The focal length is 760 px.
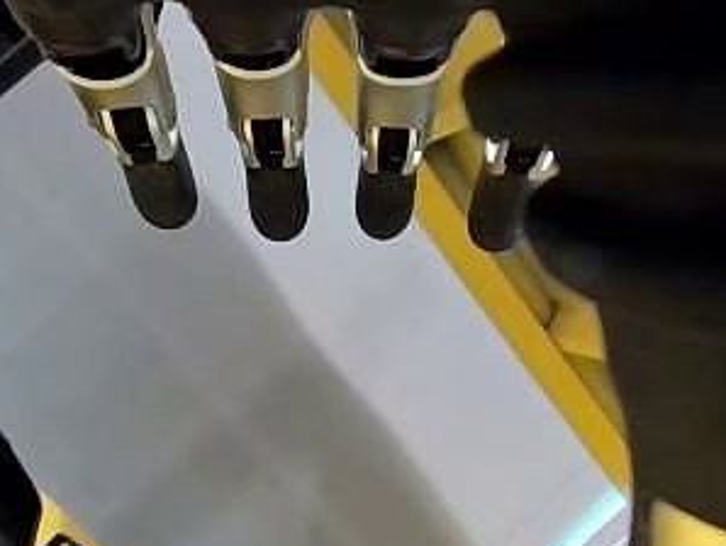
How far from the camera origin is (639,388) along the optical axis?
0.205ft

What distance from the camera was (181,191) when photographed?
0.588ft

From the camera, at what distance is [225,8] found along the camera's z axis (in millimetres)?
82

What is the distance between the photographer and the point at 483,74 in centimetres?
6.8

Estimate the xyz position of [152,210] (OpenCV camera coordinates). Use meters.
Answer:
(-0.049, -0.014, 0.182)

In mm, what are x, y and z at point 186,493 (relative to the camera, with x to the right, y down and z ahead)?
(-211, 259, 867)

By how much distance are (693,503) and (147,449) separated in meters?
0.863

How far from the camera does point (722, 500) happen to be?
6.0 cm

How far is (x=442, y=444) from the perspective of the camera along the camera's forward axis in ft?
3.214

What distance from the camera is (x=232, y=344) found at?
0.900 m

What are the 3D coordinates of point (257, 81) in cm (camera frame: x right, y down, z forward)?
(-2.2, -3.7, 16.3)

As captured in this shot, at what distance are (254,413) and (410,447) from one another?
21.0 cm

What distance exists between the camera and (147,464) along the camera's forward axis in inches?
33.69

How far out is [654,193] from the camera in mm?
58
